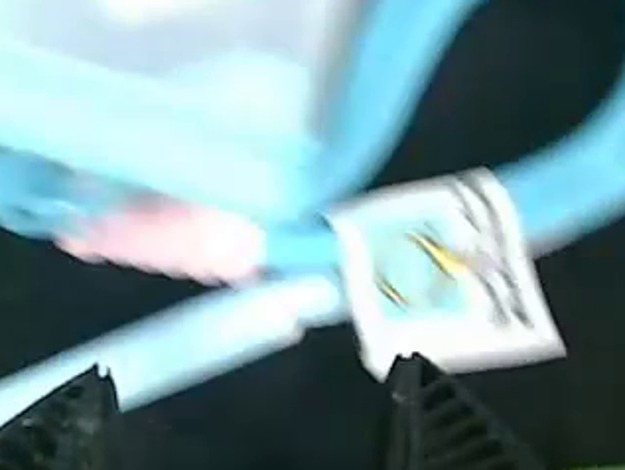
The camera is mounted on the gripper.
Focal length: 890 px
Q: So how far is point (22, 314) from the light blue pen at pixel (146, 350)? Round it. Answer in a sentence.
A: The segment joining point (22, 314) and the light blue pen at pixel (146, 350) has a length of 2 centimeters.
Q: So how far is point (426, 429) from point (10, 149)? Round it. Answer in a sentence.
A: The segment joining point (426, 429) and point (10, 149) has a length of 8 centimeters.
Q: So how far is point (18, 48) from point (606, 232)? Round it. Answer in a sentence.
A: The segment joining point (18, 48) and point (606, 232) has a length of 11 centimeters.
